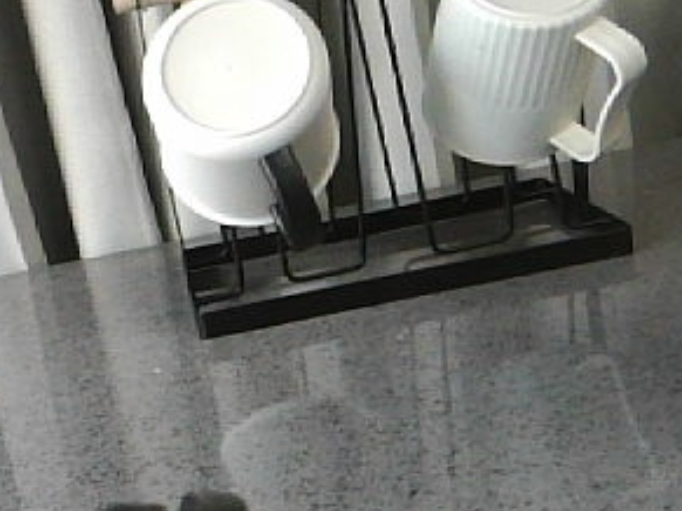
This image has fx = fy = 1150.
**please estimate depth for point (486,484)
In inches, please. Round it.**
Around 16 in

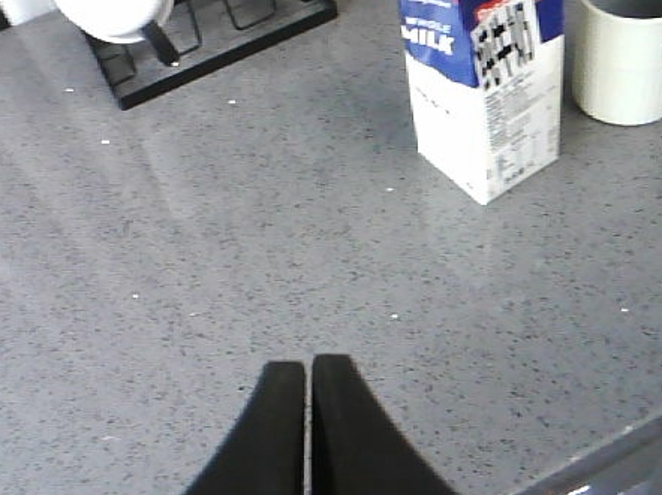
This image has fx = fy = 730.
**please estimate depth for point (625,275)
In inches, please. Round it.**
Around 19 in

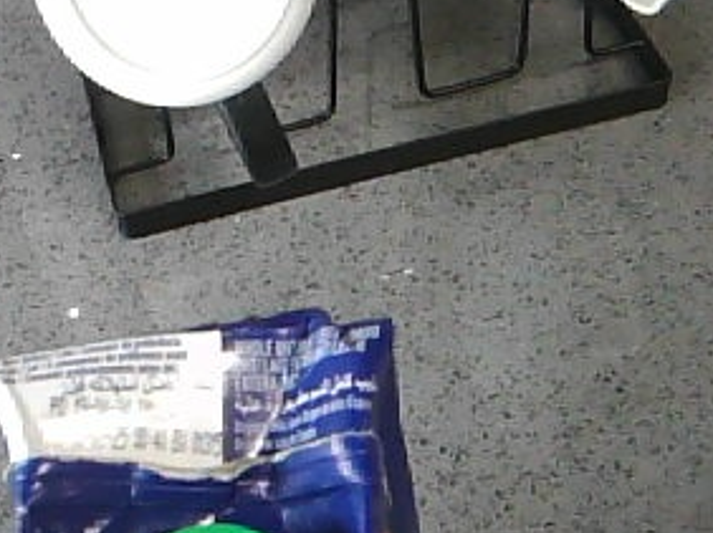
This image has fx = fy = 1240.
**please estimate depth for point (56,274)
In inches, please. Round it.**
Around 18 in

